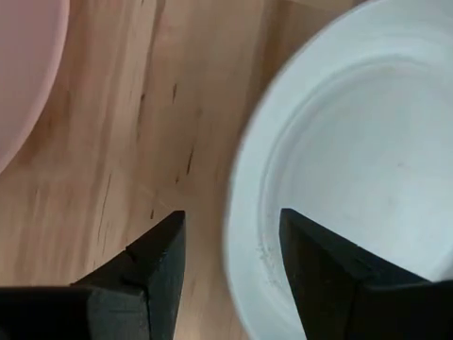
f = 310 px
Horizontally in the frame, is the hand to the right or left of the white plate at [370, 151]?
Left.
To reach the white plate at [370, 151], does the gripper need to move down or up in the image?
Up.
